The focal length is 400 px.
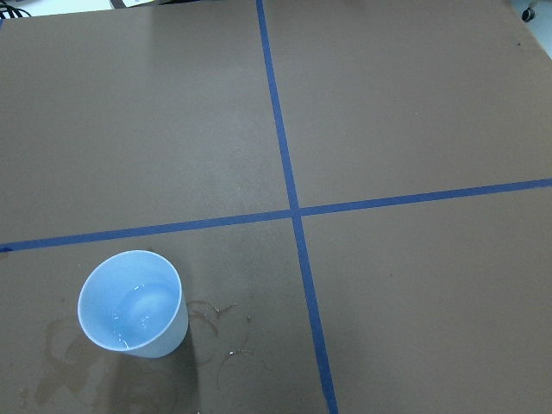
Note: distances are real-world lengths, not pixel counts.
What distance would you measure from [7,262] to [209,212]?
209 mm

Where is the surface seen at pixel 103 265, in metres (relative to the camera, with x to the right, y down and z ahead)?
(-0.136, 0.047, 0.314)

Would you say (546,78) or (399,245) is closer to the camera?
(399,245)

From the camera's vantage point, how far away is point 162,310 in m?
0.369

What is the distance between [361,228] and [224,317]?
16.8 centimetres

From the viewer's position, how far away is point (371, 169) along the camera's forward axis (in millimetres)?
461

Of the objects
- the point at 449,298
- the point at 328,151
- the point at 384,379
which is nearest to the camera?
the point at 384,379

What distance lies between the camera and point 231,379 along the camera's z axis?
0.346 meters

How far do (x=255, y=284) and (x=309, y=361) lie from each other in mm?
87

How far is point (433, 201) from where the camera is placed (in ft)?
1.443

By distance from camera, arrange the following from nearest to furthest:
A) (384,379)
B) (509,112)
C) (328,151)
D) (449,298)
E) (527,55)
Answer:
1. (384,379)
2. (449,298)
3. (328,151)
4. (509,112)
5. (527,55)

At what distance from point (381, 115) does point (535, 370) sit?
1.043 feet

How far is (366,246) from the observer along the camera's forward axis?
411 mm

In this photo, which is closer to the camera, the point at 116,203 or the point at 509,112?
the point at 116,203

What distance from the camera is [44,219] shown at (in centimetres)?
42.8

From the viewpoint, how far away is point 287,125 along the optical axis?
49.7 cm

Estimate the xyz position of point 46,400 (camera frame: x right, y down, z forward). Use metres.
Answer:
(-0.196, 0.166, 0.337)

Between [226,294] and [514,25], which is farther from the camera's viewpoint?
[514,25]

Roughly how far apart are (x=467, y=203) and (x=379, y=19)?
0.330m

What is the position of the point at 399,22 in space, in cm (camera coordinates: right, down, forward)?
(18.6, -27.6, 60.0)

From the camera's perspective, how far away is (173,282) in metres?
0.332

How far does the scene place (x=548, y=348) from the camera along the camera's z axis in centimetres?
35.9

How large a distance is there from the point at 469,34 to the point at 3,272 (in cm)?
67.2
